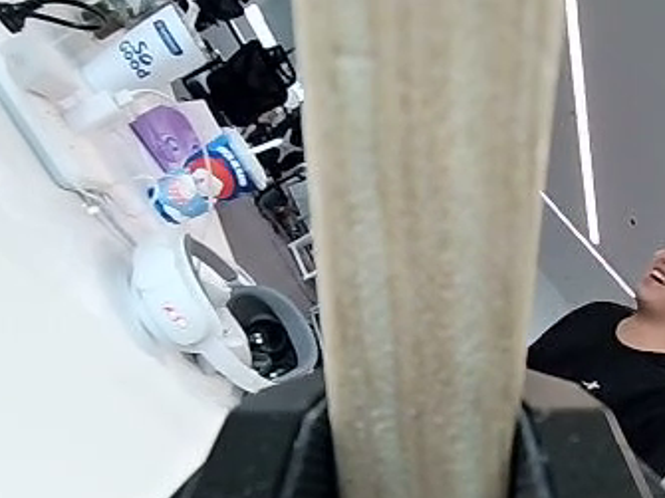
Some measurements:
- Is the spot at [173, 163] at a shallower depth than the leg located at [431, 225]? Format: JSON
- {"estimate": false}
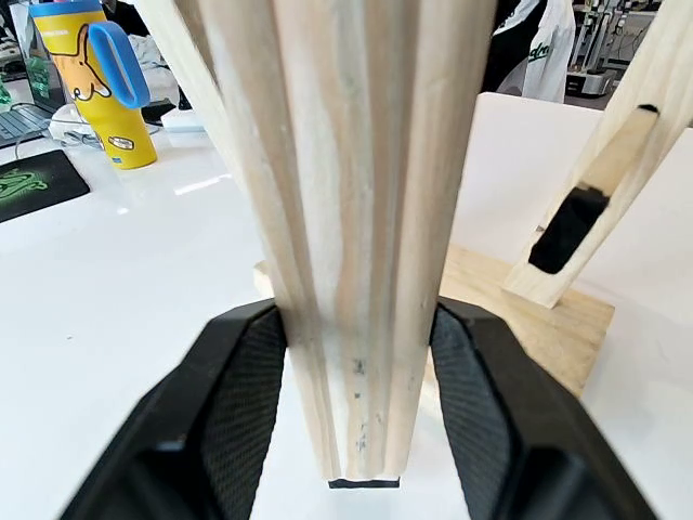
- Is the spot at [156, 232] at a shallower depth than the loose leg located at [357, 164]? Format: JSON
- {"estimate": false}
